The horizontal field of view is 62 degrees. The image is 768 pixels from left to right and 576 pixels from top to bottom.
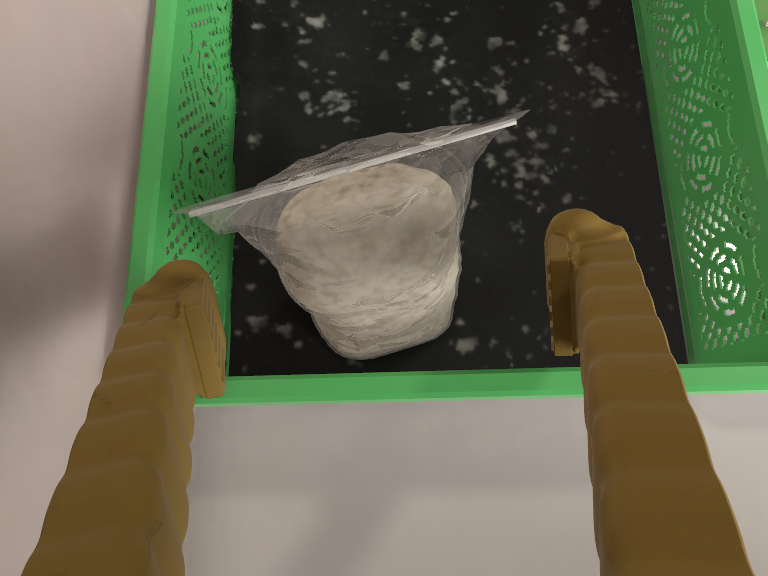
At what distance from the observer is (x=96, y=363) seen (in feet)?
0.90

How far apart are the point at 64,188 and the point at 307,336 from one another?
0.511 ft

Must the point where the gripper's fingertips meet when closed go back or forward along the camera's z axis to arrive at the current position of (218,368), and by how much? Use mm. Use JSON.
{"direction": "back", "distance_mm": 31}

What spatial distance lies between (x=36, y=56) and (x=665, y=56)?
1.078 feet

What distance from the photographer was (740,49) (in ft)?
0.97

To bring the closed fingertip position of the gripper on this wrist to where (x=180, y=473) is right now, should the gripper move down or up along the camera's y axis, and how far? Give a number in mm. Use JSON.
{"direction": "down", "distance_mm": 41}

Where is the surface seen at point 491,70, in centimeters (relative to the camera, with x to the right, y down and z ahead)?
(6.9, -13.9, 40.9)

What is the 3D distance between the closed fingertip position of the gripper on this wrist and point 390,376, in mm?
44

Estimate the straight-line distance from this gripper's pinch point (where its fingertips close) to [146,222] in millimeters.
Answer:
122

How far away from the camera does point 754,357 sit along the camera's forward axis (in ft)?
0.95

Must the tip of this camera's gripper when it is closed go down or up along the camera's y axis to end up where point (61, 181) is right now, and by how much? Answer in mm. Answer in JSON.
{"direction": "up", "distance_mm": 42}

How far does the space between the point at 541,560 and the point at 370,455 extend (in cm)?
10.2

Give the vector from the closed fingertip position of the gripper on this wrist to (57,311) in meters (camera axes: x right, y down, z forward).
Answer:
(-0.124, 0.009, 0.012)

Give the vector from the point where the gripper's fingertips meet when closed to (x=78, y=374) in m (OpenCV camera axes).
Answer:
(-0.123, 0.035, 0.026)

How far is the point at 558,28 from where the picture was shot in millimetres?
415

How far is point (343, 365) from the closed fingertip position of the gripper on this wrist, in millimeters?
135

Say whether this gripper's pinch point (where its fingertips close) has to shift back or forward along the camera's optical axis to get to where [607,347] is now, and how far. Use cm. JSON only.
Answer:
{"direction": "back", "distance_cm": 9.5}

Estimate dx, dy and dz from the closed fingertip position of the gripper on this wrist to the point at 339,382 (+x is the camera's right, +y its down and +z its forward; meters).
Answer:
(-0.017, 0.038, 0.027)

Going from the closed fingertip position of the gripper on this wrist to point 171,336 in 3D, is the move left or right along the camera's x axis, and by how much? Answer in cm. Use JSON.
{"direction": "left", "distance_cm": 6.0}

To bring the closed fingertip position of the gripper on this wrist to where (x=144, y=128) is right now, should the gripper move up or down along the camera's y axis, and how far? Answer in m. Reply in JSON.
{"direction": "up", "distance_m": 0.076}
